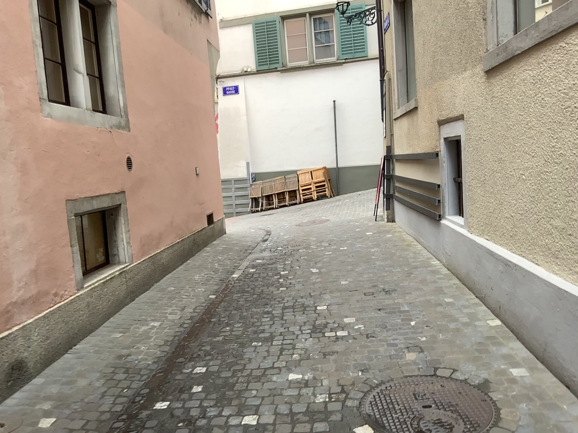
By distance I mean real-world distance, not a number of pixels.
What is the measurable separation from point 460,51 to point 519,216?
1.81 meters

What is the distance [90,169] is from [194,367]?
6.82 feet

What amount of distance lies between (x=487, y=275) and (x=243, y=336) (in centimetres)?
208

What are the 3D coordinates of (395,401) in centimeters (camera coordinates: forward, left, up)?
(276, -64, -106)

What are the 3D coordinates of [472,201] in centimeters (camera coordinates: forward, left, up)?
(436, -170, 15)

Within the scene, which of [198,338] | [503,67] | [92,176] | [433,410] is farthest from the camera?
[92,176]

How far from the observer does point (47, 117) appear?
3803 mm

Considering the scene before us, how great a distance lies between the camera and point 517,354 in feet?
10.3

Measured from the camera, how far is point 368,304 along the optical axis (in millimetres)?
4508

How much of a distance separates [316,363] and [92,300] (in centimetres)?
218

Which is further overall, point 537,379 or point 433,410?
point 537,379

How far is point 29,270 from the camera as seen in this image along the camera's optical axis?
350cm

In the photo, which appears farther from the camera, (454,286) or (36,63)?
(454,286)

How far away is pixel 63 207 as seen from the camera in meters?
3.88

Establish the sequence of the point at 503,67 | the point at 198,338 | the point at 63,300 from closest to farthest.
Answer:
the point at 503,67 < the point at 63,300 < the point at 198,338

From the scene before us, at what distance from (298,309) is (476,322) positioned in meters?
1.62

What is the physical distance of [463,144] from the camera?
15.0 ft

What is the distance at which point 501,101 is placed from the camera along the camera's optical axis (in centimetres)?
356

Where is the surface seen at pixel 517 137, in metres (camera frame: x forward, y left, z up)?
(3.31, -1.61, 0.55)

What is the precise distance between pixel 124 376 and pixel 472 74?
12.1ft

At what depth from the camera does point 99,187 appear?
14.8 feet

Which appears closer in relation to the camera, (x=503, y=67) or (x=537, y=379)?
(x=537, y=379)

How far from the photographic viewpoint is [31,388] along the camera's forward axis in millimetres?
3260
